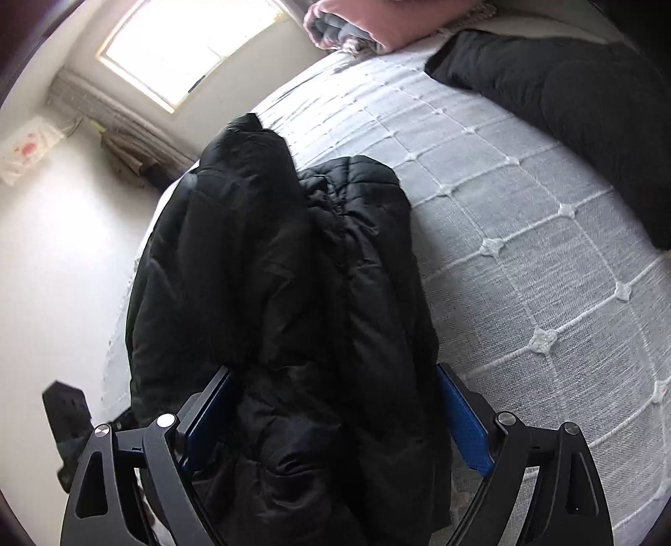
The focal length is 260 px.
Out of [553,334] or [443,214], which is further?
[443,214]

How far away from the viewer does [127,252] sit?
1592mm

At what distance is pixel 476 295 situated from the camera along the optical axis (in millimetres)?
150

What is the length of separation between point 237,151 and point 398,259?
0.373 ft

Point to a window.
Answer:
(189, 46)

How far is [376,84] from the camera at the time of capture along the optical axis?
0.392 metres

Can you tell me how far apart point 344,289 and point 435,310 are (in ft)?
0.246

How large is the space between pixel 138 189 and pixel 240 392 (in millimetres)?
2755

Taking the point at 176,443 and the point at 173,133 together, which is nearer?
the point at 176,443

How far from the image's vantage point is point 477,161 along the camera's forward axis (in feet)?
0.630

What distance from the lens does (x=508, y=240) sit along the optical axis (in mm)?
150

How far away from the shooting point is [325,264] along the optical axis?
0.128 meters

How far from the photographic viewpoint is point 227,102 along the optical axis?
1.694m

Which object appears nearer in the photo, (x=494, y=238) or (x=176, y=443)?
(x=176, y=443)

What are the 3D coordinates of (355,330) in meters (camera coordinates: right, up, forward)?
(0.008, -0.016, 0.113)

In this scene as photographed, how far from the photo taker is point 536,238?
0.138 meters

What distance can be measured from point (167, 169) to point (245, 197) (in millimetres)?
2587

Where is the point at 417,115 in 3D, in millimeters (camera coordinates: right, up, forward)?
(107, 234, 272)
